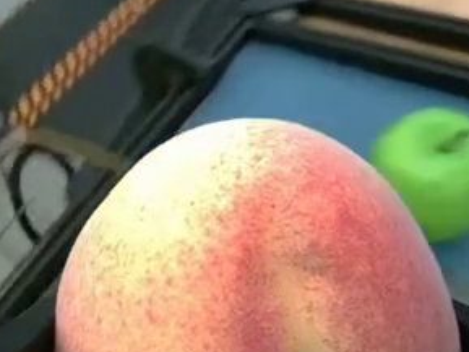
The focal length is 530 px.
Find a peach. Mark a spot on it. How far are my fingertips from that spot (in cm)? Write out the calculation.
Where the fingertips would meet: pixel (247, 322), depth: about 11.0 cm
Peach: pixel (262, 323), depth: about 7.5 cm
Forward = object depth - fingertip depth = 7.5 - 11.0 = -3.5 cm
Right of the fingertips: about -0.1 cm
Down from the fingertips: about -0.6 cm
Straight-line distance = sqrt(forward^2 + right^2 + down^2) = sqrt((-3.5)^2 + (-0.1)^2 + (-0.6)^2) = 3.6 cm
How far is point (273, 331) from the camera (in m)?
0.075
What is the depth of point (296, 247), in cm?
7.6
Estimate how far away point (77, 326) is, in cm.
8.3
